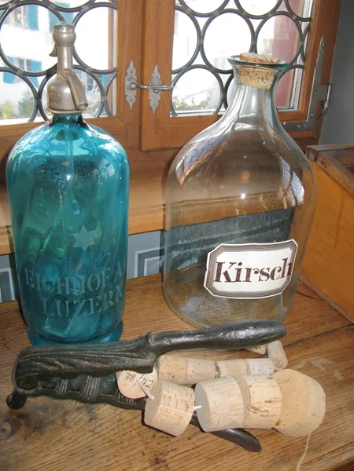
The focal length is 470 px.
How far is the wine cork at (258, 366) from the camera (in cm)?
48.1
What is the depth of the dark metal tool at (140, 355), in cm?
41.5
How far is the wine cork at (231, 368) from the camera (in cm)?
48.0
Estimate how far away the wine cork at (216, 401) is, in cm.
41.1
